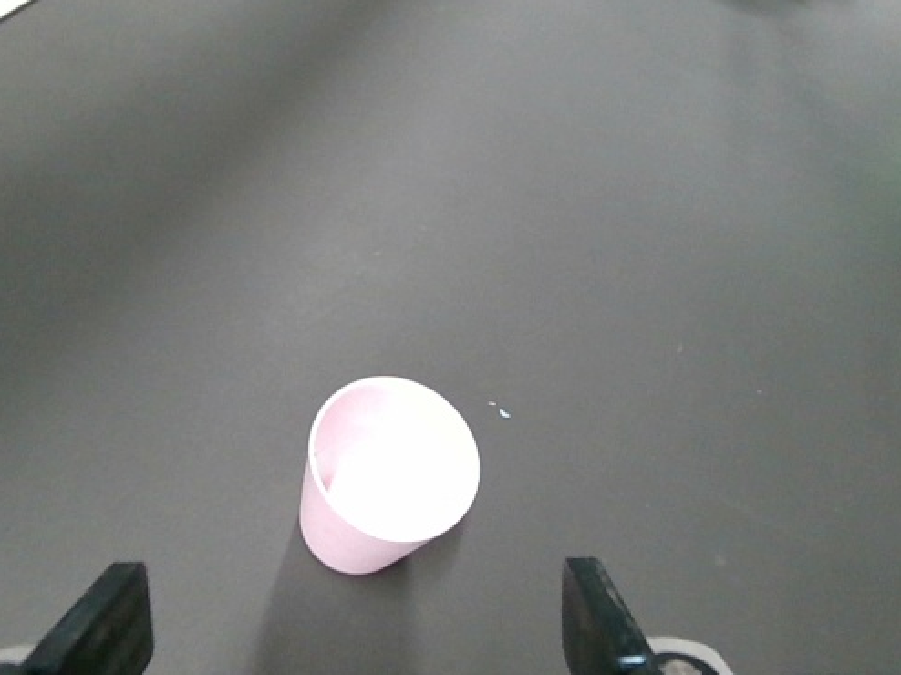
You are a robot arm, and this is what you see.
Question: Along the tool's pointing axis, how far past the tip is the cup seen at (389, 500)? A rough figure will do. Tell me briefly.
Answer: Close to 21 cm.

